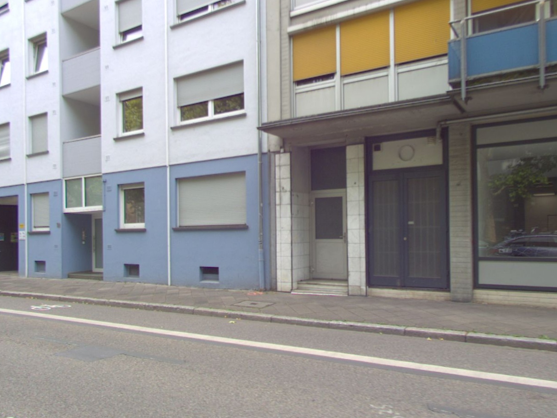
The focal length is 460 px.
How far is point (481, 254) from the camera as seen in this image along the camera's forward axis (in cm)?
870

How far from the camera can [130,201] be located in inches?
601

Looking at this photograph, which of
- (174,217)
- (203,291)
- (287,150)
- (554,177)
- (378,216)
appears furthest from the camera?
(554,177)

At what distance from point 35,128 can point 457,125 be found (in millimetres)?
14799

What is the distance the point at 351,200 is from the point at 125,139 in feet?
24.9

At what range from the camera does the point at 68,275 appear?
15.9m

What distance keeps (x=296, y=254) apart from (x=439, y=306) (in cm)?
363

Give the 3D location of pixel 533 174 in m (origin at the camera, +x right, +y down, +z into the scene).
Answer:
(8.99, -1.17, 16.13)

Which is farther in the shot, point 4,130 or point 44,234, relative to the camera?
point 4,130

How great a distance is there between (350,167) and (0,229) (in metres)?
16.8

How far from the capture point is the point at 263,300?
395 inches

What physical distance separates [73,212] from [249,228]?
738cm

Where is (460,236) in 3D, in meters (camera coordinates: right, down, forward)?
(3.54, 0.53, 8.82)

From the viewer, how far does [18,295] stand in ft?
42.0

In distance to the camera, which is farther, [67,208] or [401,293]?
[67,208]

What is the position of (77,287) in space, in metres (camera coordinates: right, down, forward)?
(-6.00, 2.28, 13.68)

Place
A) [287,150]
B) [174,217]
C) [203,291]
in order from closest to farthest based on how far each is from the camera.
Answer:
[287,150], [203,291], [174,217]

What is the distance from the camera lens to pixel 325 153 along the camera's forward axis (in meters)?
11.5

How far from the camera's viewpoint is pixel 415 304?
8.72 meters

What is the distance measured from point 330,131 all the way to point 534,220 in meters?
20.2

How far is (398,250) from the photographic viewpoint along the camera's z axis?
31.3ft

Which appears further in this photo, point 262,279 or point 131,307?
point 262,279

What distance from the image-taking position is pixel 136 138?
45.2 feet
